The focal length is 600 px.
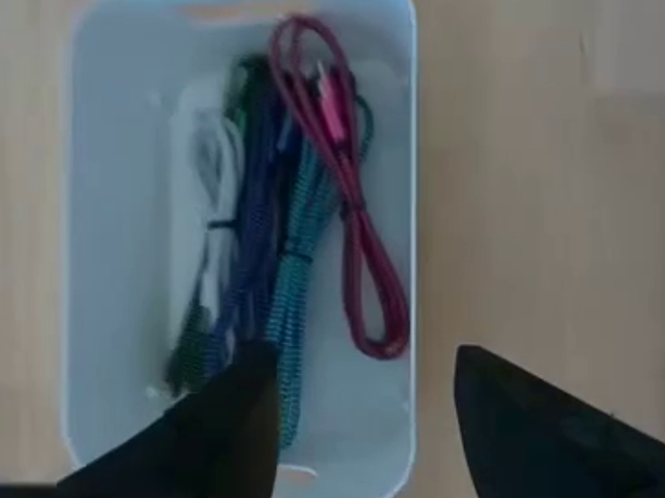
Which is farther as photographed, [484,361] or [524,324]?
[524,324]

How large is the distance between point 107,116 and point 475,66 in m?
0.171

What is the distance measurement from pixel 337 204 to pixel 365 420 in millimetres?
106

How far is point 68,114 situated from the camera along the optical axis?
246 millimetres

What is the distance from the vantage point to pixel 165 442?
67 millimetres

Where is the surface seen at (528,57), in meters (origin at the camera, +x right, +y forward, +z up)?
(0.091, 0.279, 0.089)

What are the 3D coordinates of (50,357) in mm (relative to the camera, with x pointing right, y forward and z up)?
(-158, 327, -61)

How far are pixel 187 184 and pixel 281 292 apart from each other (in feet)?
0.290

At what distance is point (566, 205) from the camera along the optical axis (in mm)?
274

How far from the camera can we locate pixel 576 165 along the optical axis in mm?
273

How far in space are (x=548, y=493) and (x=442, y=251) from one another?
0.711ft

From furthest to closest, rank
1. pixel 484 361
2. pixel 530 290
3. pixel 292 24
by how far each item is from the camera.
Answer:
pixel 530 290 → pixel 292 24 → pixel 484 361

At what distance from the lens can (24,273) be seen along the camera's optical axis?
0.332 m

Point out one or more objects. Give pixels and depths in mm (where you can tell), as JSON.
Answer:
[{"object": "cables", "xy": [305, 240]}, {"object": "bin", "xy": [109, 215], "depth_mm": 271}]

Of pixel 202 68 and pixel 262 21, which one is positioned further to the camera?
pixel 202 68

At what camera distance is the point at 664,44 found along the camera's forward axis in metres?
0.267

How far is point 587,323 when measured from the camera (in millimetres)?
271

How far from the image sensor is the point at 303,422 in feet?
0.969
